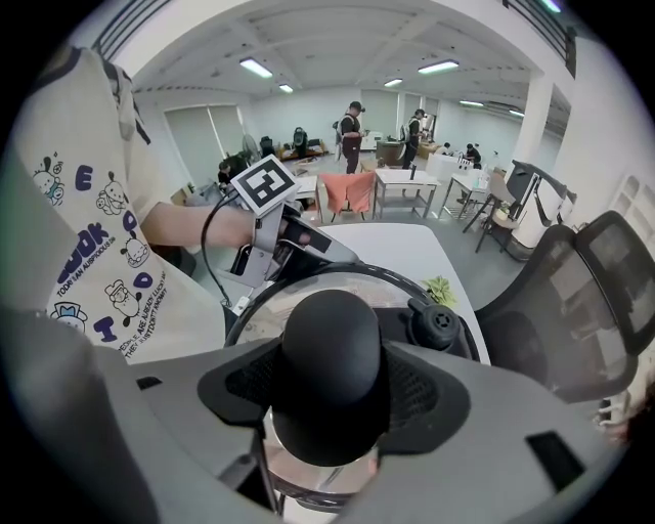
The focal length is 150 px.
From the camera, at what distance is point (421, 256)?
448 mm

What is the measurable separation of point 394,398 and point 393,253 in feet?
1.426

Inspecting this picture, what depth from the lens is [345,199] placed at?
186.1cm

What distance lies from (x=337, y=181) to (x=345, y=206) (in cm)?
39.1

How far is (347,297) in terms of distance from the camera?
10.7cm

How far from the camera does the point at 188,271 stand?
1688 mm

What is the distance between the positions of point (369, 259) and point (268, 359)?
41.1cm

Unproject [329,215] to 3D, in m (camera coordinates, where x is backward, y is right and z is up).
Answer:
(-2.134, -0.054, 0.677)

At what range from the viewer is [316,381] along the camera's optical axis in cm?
8.0

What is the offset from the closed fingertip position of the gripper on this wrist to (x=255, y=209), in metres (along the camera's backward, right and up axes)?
(-0.047, -0.078, 0.112)

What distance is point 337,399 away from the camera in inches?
2.91

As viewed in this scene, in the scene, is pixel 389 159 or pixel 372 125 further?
pixel 372 125

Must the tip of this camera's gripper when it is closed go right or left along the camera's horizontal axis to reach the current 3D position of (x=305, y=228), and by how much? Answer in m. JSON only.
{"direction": "left", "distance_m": 0.028}

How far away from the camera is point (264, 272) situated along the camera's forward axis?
17.5cm

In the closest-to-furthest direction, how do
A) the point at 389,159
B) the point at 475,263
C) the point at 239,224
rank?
the point at 239,224, the point at 475,263, the point at 389,159

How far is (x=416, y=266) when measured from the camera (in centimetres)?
42.4

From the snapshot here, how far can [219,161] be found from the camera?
2.734m

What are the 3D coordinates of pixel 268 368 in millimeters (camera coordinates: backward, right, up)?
(-85, -42, -69)

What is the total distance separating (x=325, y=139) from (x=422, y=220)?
4.014 meters

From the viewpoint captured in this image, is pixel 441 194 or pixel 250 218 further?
pixel 441 194

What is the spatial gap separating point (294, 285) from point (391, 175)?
1955 millimetres

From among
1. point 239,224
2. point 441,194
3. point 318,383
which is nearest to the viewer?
point 318,383

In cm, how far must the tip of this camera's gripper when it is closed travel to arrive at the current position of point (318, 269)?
10.9

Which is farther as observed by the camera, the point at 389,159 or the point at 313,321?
the point at 389,159

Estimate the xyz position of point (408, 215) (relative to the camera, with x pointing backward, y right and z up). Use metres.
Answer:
(-1.957, 1.045, 0.658)

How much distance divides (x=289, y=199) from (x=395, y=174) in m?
1.968

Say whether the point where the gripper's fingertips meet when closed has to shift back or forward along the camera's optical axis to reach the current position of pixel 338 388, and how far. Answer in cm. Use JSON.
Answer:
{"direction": "back", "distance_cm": 3.0}
